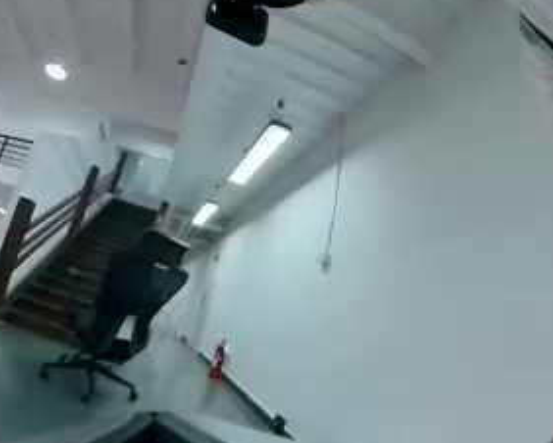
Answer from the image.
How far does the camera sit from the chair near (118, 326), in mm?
1413mm.

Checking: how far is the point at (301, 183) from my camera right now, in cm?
316.8cm.

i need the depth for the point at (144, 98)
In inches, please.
250.7in.

